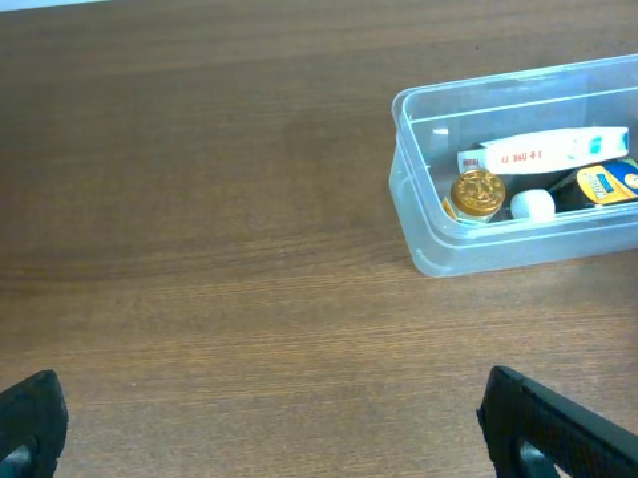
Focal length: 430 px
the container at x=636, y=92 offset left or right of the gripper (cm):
right by 30.7
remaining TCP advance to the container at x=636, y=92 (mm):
315
